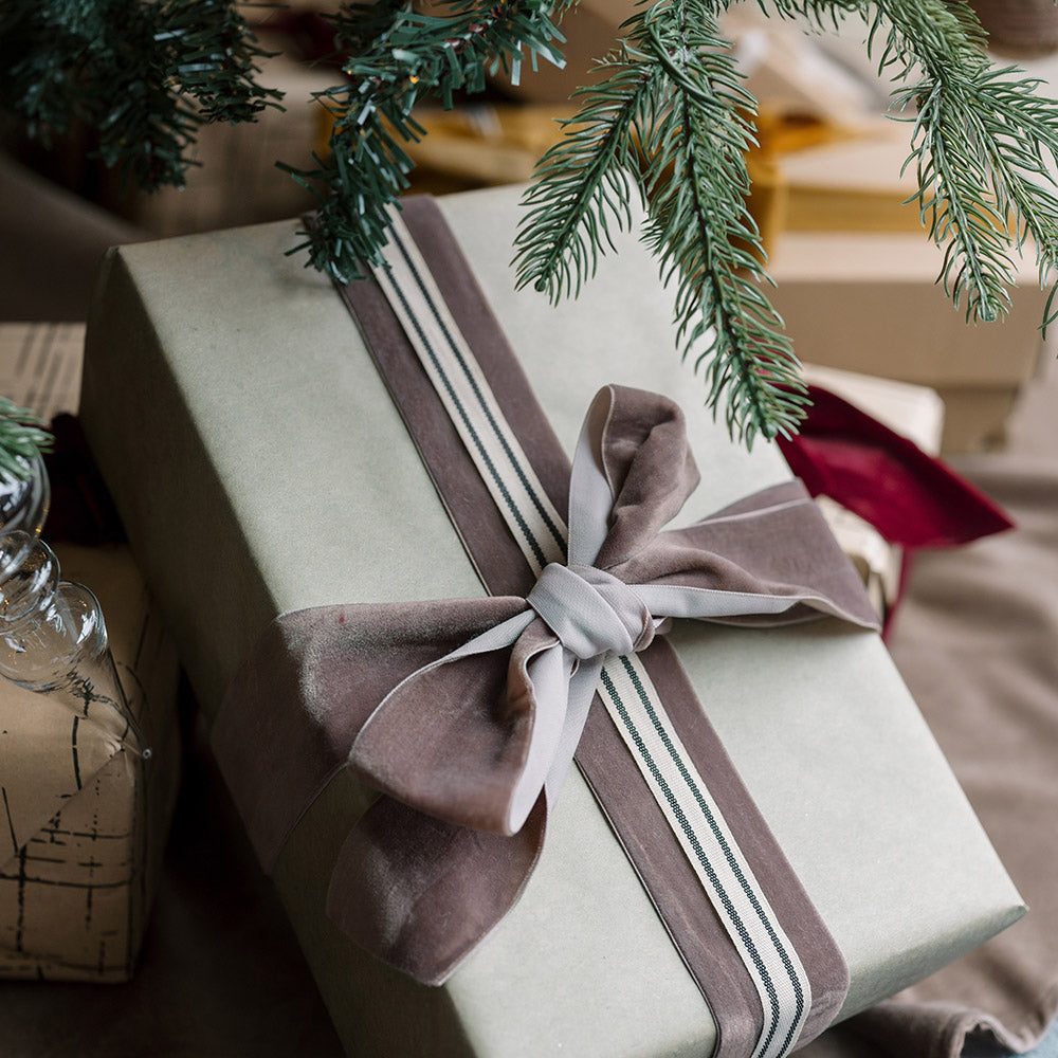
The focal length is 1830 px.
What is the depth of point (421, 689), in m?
0.542
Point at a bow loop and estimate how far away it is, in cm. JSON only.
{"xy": [628, 473], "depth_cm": 59.5}
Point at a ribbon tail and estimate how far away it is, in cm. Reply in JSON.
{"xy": [429, 886], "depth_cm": 52.9}
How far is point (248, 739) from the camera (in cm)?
57.4
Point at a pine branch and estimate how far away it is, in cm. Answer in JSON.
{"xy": [585, 180], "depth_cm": 53.0}
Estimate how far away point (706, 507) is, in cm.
63.2
